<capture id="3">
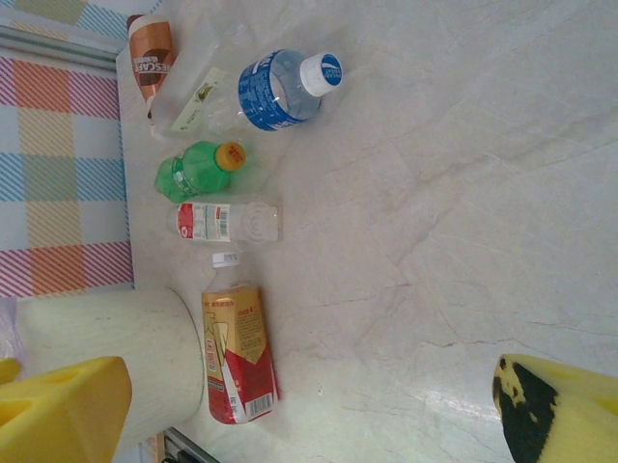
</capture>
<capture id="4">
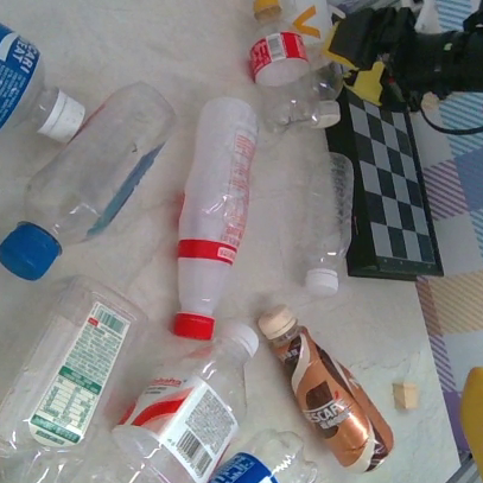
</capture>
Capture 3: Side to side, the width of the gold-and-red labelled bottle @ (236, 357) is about 2.7 inches.
